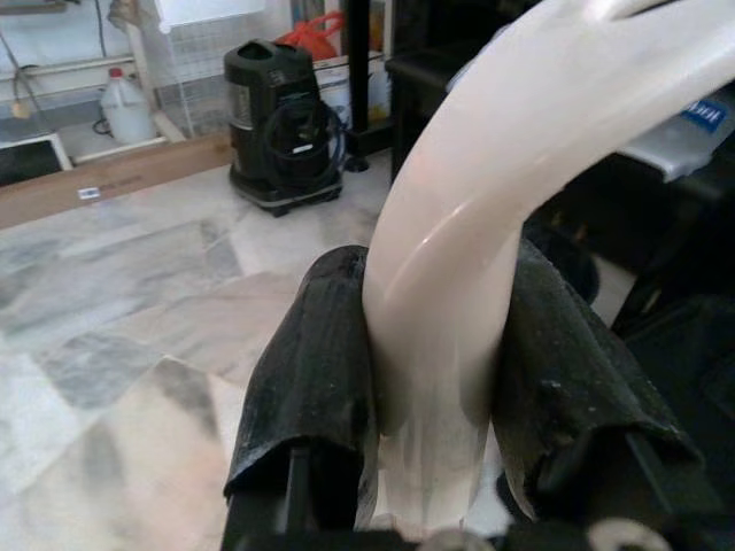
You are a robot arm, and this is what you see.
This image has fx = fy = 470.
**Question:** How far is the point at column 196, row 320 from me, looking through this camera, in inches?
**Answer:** It's 41.9 inches away.

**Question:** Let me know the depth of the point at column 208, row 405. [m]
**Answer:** 0.903 meters from the camera.

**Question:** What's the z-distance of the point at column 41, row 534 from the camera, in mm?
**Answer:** Somewhere near 745 millimeters.

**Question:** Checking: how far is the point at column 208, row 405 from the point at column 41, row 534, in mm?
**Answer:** It comes to 306 millimeters.

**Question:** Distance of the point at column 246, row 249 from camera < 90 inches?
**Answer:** Yes.

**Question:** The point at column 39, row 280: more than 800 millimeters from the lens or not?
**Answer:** Yes.

